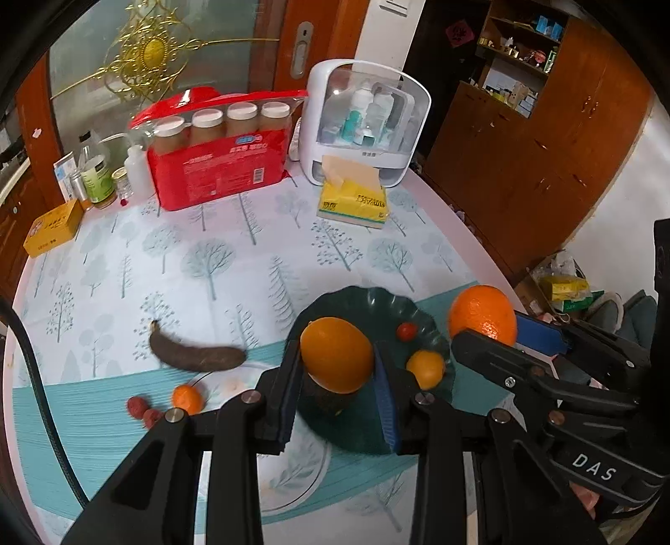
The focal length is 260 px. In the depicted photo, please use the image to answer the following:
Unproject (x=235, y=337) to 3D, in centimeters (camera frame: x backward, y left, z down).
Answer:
(-32.5, 13.3, 7.2)

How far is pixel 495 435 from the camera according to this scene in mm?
54

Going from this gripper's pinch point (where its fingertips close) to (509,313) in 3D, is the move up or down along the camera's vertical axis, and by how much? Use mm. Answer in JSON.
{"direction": "up", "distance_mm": 19}

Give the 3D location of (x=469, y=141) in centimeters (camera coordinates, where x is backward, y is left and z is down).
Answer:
(-157.2, -105.2, -110.1)

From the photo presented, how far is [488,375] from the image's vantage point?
0.304ft

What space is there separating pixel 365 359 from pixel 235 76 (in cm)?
67.8

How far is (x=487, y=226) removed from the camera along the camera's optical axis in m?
1.66

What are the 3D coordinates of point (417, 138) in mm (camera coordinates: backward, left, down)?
(-492, -190, -329)

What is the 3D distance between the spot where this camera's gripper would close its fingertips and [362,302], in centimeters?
25.1

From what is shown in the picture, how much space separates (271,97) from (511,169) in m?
1.72

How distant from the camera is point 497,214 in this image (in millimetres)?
1555

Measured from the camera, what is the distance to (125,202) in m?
0.42

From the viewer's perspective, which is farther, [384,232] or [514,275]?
[514,275]

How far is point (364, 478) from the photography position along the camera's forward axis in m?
0.25

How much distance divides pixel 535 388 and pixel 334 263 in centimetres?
38.0

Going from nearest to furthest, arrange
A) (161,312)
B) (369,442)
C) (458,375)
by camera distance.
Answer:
(369,442)
(161,312)
(458,375)

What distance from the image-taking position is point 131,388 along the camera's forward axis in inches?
9.60

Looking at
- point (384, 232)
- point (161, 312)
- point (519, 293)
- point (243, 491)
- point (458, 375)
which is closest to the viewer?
point (243, 491)

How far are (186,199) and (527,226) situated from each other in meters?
1.86

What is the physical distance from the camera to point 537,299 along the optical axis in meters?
1.22

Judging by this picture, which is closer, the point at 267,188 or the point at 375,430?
the point at 375,430

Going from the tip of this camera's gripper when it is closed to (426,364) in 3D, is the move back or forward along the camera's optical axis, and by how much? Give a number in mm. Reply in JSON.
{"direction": "forward", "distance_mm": 171}

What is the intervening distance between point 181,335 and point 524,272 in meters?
1.93

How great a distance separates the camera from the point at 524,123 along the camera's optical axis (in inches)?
43.19

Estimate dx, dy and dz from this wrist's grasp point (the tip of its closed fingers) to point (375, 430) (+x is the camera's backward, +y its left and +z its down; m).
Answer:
(-0.150, -0.053, 0.146)

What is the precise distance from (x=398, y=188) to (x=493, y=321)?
586 mm

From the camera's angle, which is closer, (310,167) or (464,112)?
(310,167)
